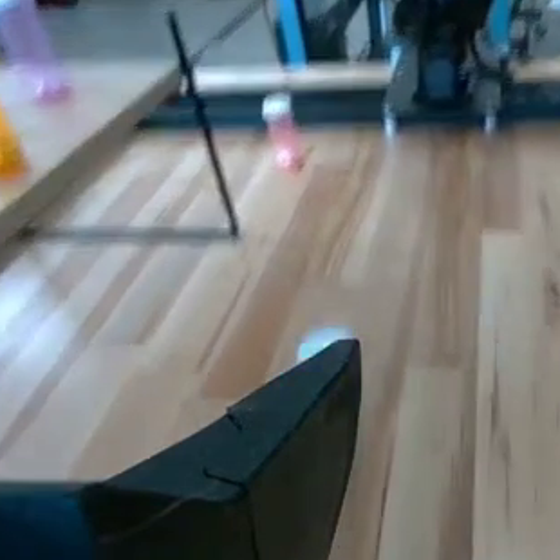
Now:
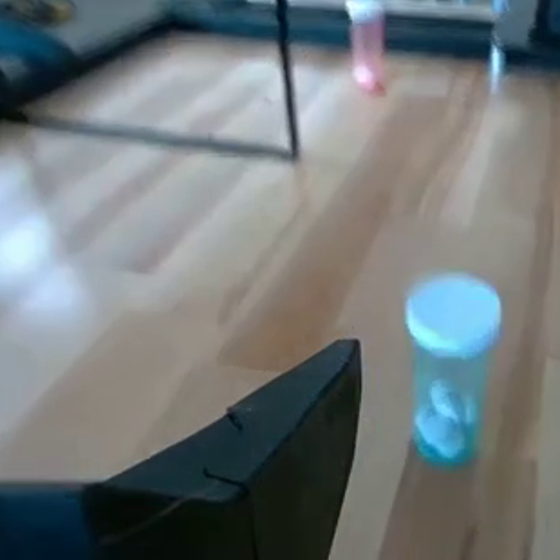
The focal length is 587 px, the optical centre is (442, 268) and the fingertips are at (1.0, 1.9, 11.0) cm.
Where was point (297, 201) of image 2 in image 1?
[242, 273]
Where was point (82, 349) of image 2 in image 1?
[109, 405]
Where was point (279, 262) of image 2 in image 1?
[233, 323]
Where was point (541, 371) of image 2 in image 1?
[403, 379]
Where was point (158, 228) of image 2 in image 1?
[145, 309]
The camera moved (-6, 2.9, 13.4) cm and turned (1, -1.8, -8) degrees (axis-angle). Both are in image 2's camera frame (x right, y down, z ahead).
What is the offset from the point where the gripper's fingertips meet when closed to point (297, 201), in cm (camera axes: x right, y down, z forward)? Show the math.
In image 1: (242, 273)
Lens distortion: small
Corrected for the turn = (242, 273) rotated by (-1, 1.8, 8) degrees = (263, 257)
Shift in y = 257 - 201 = 56 px
Pixels from centre = 257 - 268 = -11 px
Depth = (focal length * move down - pixels from centre * move ahead) / shift = (587 * 2.9 - (-11) * 13.4) / 56 = (1702.3 - (-147.4)) / 56 = 1849.7 / 56 = 33.0 cm
Right of the camera = (x - centre x) * depth / focal length = (297 - 442) * 33.0 / 587 = -8.2 cm
Down from the camera = (y - centre y) * depth / focal length = (201 - 268) * 33.0 / 587 = -3.8 cm
From the fingertips = (right, down, depth) - fingertips = (-8.2, -3.8, 33.0) - (1.0, 1.9, 11.0) = (-9.2, -5.7, 22.0) cm
Between the fingers? no
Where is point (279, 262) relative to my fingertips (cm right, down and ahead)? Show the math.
In image 1: (233, 323)
Lens distortion: small
Corrected for the turn = (233, 323) rotated by (-1, 1.8, 8) degrees = (247, 305)
Shift in y = 305 - 262 = 43 px
Pixels from centre = 305 - 268 = 37 px
Depth = (focal length * move down - pixels from centre * move ahead) / shift = (587 * 2.9 - 37 * 13.4) / 43 = (1702.3 - 495.8) / 43 = 1206.5 / 43 = 28.1 cm
Right of the camera = (x - centre x) * depth / focal length = (279 - 442) * 28.1 / 587 = -7.8 cm
Down from the camera = (y - centre y) * depth / focal length = (262 - 268) * 28.1 / 587 = -0.3 cm
From the fingertips = (right, down, depth) - fingertips = (-7.8, -0.3, 28.1) - (1.0, 1.9, 11.0) = (-8.8, -2.2, 17.1) cm
Between the fingers? no
